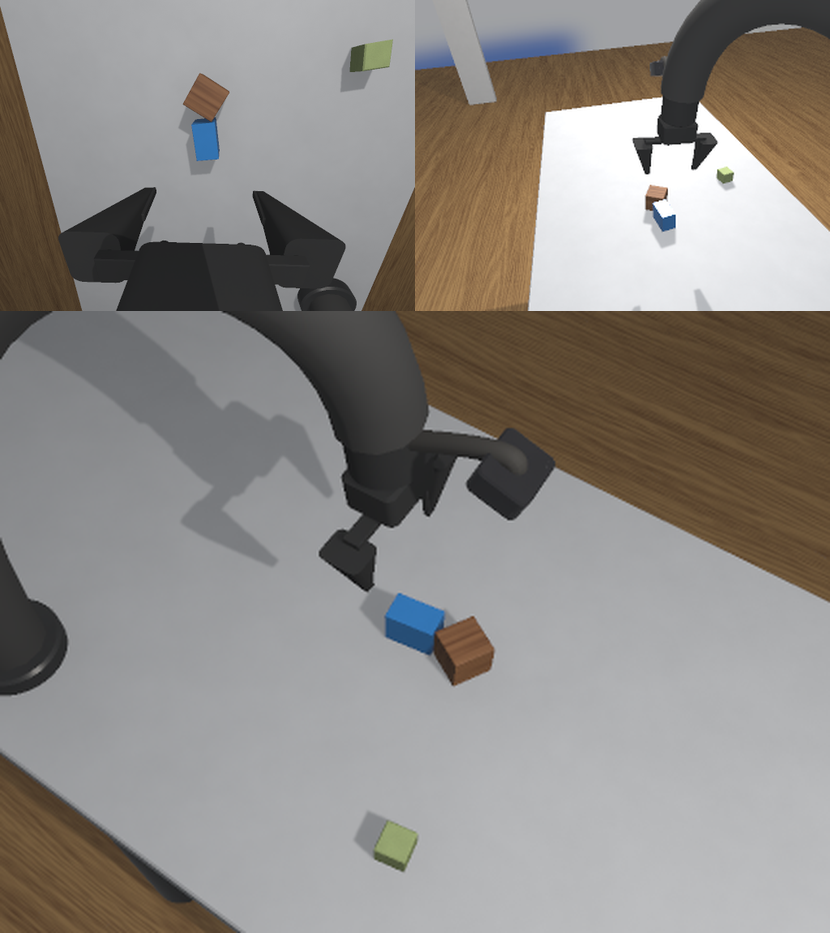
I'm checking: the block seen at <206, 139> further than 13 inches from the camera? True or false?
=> False.
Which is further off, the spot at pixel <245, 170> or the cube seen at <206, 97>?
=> The spot at pixel <245, 170>.
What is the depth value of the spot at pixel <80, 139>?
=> 11.7 inches.
